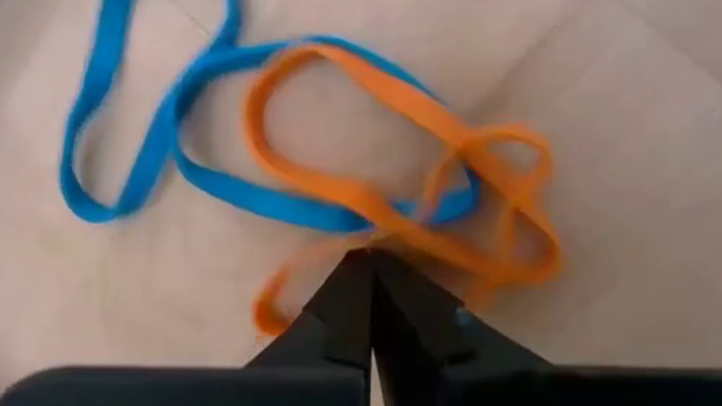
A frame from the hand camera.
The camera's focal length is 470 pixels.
> Checking: how far is point [129, 294] from my camera right now?
A) 4.6 inches B) 10.0 inches
A
> Give the depth of point [329, 27] relative to the camera.
A) 1.2 inches B) 3.8 inches C) 2.6 inches D) 1.8 inches
B
> How far is point [561, 345] from point [289, 131]?
A) 3.0 inches B) 1.7 inches
A
